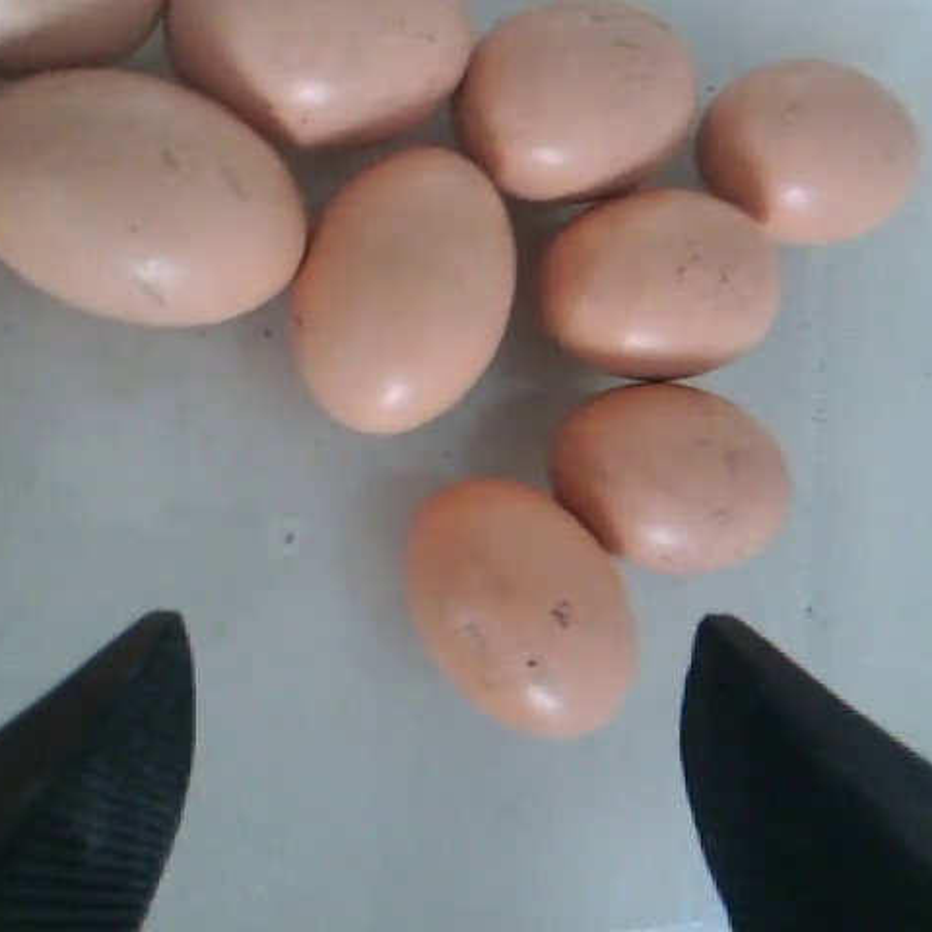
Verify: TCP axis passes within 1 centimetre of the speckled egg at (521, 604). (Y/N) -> N
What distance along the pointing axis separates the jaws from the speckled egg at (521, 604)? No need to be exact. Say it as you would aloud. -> Six centimetres
